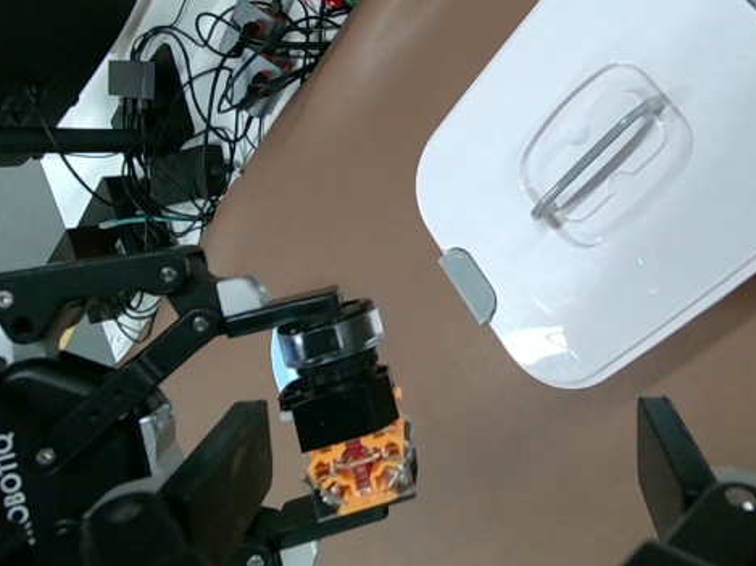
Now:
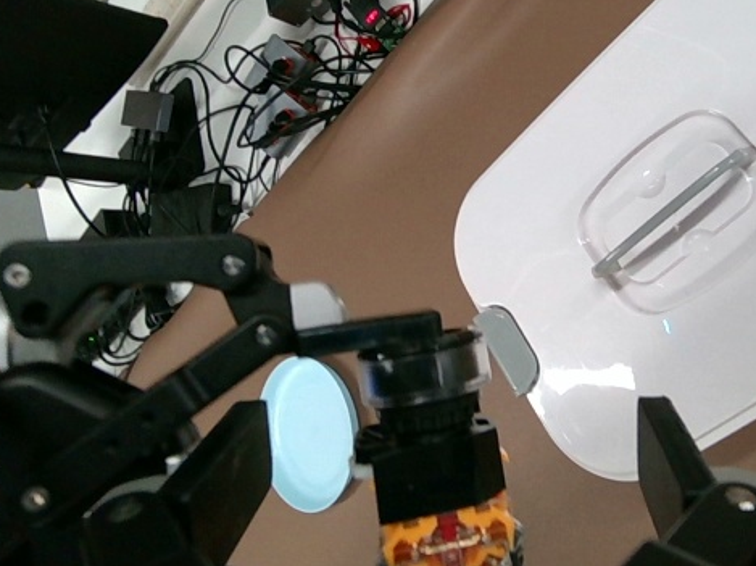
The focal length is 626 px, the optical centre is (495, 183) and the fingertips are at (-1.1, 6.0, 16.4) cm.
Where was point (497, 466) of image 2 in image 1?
[390, 403]
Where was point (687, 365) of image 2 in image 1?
[618, 288]
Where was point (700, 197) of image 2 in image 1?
[619, 142]
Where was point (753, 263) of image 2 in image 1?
[667, 198]
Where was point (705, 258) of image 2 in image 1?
[628, 196]
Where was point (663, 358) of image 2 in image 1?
[597, 284]
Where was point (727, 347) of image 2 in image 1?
[650, 271]
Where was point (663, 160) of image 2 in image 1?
[588, 109]
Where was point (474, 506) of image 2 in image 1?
[372, 433]
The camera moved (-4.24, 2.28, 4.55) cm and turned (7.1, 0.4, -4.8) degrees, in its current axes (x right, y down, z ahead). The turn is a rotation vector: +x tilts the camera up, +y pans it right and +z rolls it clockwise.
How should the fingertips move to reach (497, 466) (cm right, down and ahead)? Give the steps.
Same point in image 1: (390, 403)
Lens distortion: small
With the camera's turn undone = (390, 403) rotated by (-7.1, -0.4, 4.8) degrees = (357, 484)
Parallax in x = 357 - 497 = -140 px
Pixels from centre = 357 - 495 = -138 px
Depth = (focal length * move right - pixels from centre * move ahead) / parallax = (626 * (-4.24) - (-138) * 4.55) / (-140) = (-2654.24 - (-627.9)) / (-140) = -2026.34 / (-140) = 14.5 cm
Right of the camera = (x - centre x) * depth / focal length = (497 - 495) * 14.5 / 626 = 0.0 cm
Down from the camera = (y - centre y) * depth / focal length = (466 - 183) * 14.5 / 626 = 6.6 cm
Offset = (right, down, depth) - fingertips = (0.0, 6.6, 14.5) - (-1.1, 6.0, 16.4) = (1.1, 0.6, -1.9) cm
Would the fingertips close on that exact spot? yes
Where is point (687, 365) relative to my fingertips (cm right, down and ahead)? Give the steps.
Same point in image 1: (618, 288)
Lens distortion: small
With the camera's turn undone = (618, 288) rotated by (-7.1, -0.4, 4.8) degrees = (604, 380)
Parallax in x = 604 - 687 = -83 px
Pixels from centre = 604 - 495 = 109 px
Depth = (focal length * move right - pixels from centre * move ahead) / parallax = (626 * (-4.24) - 109 * 4.55) / (-83) = (-2654.24 - 495.95) / (-83) = -3150.19 / (-83) = 38.0 cm
Right of the camera: about 11.8 cm
Down from the camera: about 11.1 cm
Offset = (right, down, depth) - fingertips = (11.8, 11.1, 38.0) - (-1.1, 6.0, 16.4) = (12.9, 5.1, 21.6) cm
Would the fingertips close on that exact spot? no
